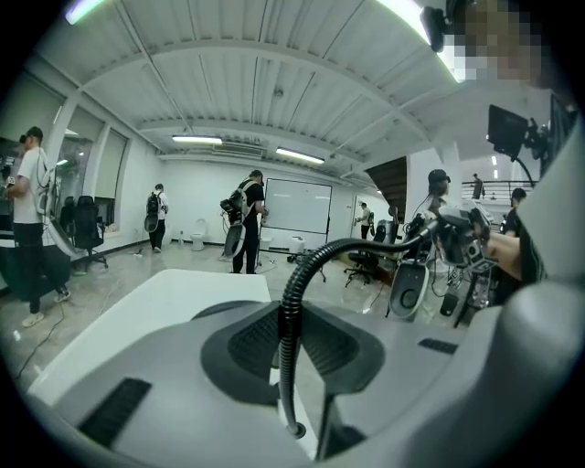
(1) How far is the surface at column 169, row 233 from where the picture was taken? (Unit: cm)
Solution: 294
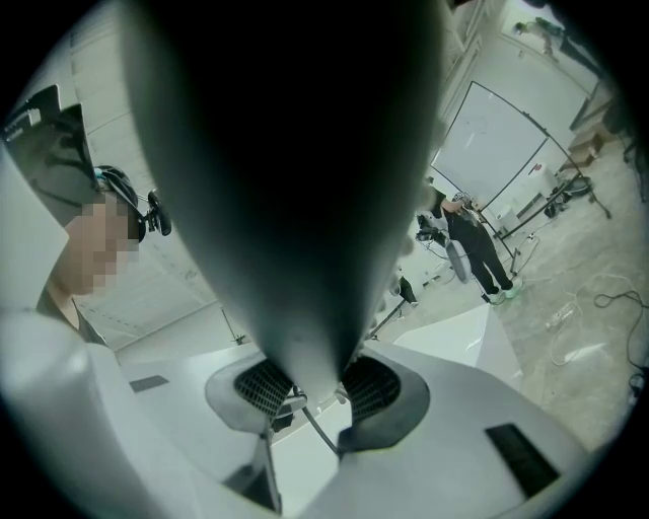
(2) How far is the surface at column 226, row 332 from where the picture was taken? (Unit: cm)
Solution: 274
